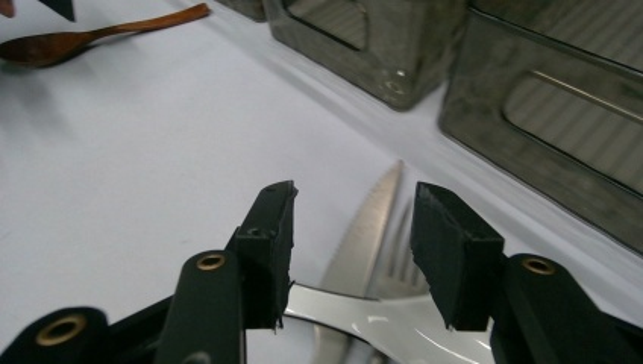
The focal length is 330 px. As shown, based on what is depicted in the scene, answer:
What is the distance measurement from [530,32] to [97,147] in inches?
10.43

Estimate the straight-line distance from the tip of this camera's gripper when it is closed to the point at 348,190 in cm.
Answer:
7.8

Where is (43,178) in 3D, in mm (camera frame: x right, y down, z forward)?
(-188, -3, 222)

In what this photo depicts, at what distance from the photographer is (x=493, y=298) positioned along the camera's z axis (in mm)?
72

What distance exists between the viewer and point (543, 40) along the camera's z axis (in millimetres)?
128

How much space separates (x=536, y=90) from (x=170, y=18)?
317mm

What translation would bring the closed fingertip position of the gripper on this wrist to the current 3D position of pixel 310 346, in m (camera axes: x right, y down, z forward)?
(-0.014, 0.067, 0.034)

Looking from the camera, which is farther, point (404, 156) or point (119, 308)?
point (404, 156)

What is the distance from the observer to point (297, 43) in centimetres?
26.1

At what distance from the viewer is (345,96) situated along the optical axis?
0.770 ft

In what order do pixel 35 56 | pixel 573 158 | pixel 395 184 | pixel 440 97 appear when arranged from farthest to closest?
1. pixel 35 56
2. pixel 440 97
3. pixel 395 184
4. pixel 573 158

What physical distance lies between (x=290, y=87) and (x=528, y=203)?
0.173m

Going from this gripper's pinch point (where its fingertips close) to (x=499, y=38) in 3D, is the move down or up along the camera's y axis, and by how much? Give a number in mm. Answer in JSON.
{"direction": "up", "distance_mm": 68}

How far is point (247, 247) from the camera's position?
0.068 m

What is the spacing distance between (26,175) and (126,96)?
88 millimetres

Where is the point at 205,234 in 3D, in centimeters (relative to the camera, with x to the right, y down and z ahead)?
(-6.4, 2.9, 18.3)

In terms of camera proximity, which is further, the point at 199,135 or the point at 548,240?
the point at 199,135

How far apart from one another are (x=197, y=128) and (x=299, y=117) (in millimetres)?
73

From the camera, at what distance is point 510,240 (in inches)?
6.49

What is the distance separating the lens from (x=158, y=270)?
174 mm

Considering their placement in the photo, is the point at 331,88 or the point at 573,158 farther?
the point at 331,88

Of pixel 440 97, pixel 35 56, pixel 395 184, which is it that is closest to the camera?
pixel 395 184

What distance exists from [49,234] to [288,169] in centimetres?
14.8

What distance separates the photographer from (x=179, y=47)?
29.5cm

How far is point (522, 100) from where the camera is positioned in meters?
0.213

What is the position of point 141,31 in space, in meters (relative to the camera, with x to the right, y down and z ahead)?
(-0.173, -0.146, 0.316)

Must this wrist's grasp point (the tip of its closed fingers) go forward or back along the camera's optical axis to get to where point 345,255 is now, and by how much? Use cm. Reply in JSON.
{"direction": "forward", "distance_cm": 5.3}
